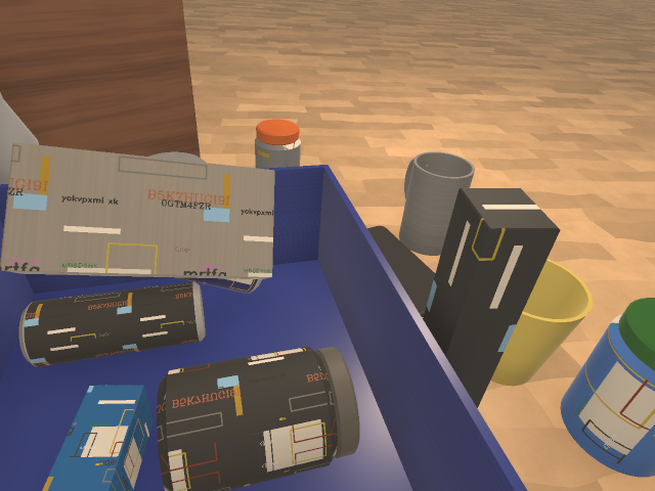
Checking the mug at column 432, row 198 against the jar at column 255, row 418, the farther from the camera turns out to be the mug.
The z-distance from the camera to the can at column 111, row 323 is 341 millimeters.
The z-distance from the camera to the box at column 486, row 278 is 232 millimeters.
